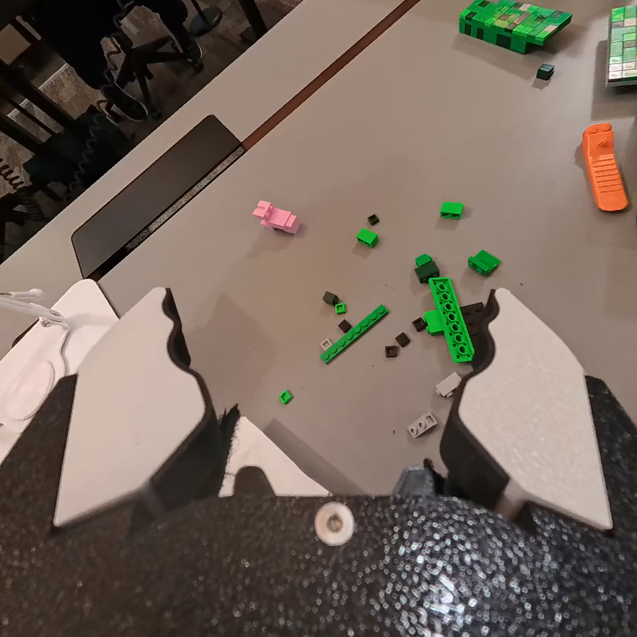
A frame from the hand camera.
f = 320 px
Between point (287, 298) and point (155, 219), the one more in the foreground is point (287, 298).
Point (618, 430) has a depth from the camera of 67 mm.
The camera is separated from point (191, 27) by 2068 mm.
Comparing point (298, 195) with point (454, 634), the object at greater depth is point (298, 195).
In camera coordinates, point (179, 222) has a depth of 375 mm.
